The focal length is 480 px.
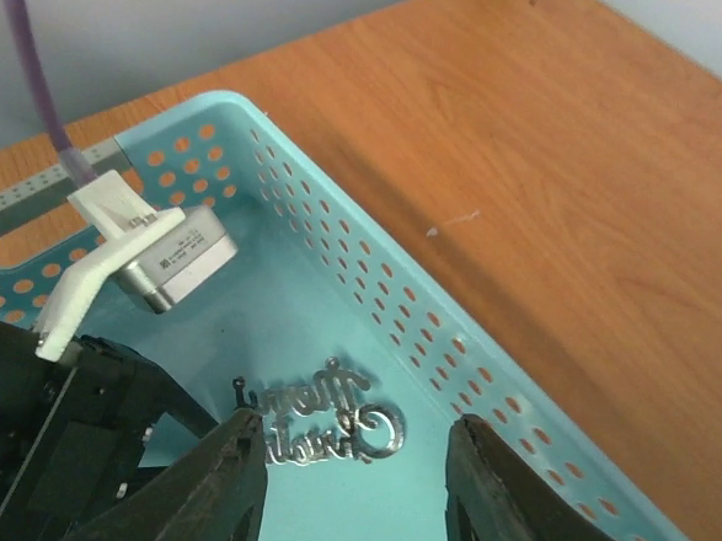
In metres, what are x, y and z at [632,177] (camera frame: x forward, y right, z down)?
(0.333, 0.188, -0.064)

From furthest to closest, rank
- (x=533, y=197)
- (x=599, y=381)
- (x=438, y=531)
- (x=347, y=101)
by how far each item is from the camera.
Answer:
(x=347, y=101) → (x=533, y=197) → (x=599, y=381) → (x=438, y=531)

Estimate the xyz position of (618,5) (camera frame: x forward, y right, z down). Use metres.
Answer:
(0.450, 0.242, -0.250)

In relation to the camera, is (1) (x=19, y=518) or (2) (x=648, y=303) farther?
(2) (x=648, y=303)

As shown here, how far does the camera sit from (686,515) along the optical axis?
0.748 ft

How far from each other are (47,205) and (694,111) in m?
0.436

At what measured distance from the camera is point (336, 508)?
8.92 inches

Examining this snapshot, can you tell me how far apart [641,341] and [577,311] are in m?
0.037

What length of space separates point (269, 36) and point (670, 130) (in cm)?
36.1

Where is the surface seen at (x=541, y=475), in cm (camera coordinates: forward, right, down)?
(19.5, 7.3, 8.3)

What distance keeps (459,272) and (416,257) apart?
0.028 meters

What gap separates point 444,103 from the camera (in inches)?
14.54

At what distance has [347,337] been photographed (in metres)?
0.269

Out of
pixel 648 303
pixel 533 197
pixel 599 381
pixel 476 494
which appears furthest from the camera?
pixel 533 197

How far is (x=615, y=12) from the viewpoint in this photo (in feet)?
1.412

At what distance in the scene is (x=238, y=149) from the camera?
0.270 m

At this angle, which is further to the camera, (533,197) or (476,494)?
(533,197)

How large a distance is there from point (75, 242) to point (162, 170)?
0.188ft

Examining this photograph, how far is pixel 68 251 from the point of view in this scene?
0.798 feet

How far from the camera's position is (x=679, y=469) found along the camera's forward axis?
239 millimetres

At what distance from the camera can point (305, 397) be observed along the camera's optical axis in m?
0.252

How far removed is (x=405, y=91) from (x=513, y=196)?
12.4 centimetres

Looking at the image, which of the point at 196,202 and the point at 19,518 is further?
the point at 196,202
